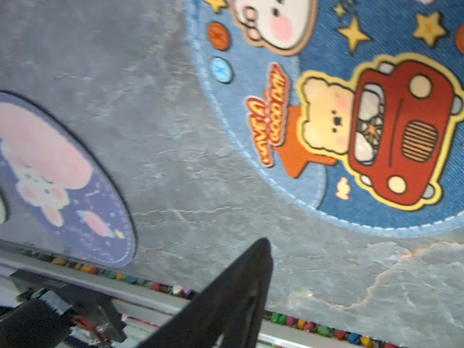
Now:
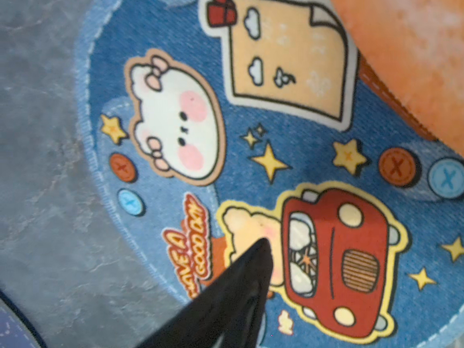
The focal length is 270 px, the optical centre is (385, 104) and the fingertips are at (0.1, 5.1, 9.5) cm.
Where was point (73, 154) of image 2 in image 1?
[171, 25]
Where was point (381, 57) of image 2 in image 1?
out of view
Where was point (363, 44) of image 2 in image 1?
out of view
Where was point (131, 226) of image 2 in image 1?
[218, 93]
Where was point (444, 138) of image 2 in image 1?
out of view
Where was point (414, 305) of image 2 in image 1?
[463, 174]
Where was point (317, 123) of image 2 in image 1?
out of view
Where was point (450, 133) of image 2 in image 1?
out of view
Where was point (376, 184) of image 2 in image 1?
[450, 55]
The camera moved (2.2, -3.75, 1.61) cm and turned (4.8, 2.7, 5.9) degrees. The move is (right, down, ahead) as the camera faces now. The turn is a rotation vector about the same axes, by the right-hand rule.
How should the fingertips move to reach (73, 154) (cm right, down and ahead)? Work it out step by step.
Match in image 1: (171, 25)
Lens distortion: small, but non-square pixels can throw off triangulation
Depth by eye: about 12.3 cm
Right of the camera: about -14.3 cm
Down from the camera: about 2.1 cm
From the fingertips = (right, down, depth) - fingertips = (-14.3, 2.1, 12.3) - (0.1, 5.1, 9.5) = (-14.4, -3.0, 2.8) cm
Between the fingers? no
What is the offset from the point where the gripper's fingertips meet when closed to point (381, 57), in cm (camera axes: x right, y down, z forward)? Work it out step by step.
Match in image 1: out of view, so can't triangulate
Depth by eye: about 7.6 cm
Right of the camera = (x - centre x) * depth / focal length = (381 - 385) * 7.6 / 270 = -0.1 cm
Down from the camera = (y - centre y) * depth / focal length = (57 - 104) * 7.6 / 270 = -1.3 cm
From the fingertips = (right, down, depth) - fingertips = (-0.1, -1.3, 7.6) - (0.1, 5.1, 9.5) = (-0.2, -6.4, -1.9) cm
Between the fingers? no
